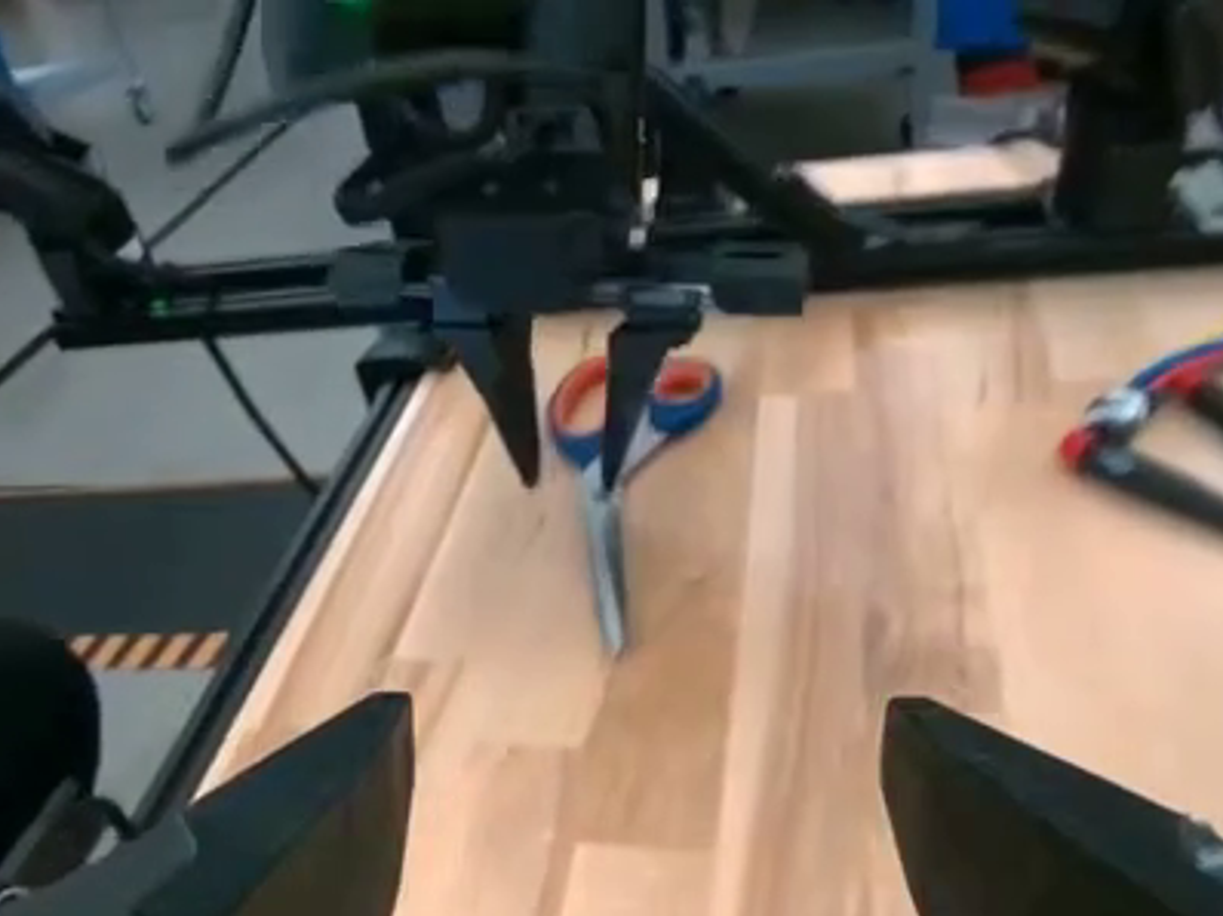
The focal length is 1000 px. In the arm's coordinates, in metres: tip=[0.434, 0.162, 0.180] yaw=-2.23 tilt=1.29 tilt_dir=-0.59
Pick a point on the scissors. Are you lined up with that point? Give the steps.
Scissors: at (606, 505)
Going straight down, the gripper lands: below the picture
Gap right in the picture ≈ -0.028 m
Gap up in the picture ≈ 0.273 m
Picture right, in the arm's axes = (cos(yaw), sin(yaw)) = (cos(-2.23), sin(-2.23)) = (-0.612, -0.790)
Picture up, in the arm's axes = (-sin(yaw), cos(yaw)) = (0.790, -0.612)
Move = gap right × picture right + gap up × picture up = -0.028 × (-0.612, -0.790) + 0.273 × (0.790, -0.612) = (0.233, -0.145) m
Goal = tip + move = (0.434, 0.162) + (0.233, -0.145) = (0.667, 0.017) m
Length of the move = √(0.233² + (-0.145)²) = 0.274 m
Lined up (within 0.02 m)? 0.274 ≥ 0.02, so no
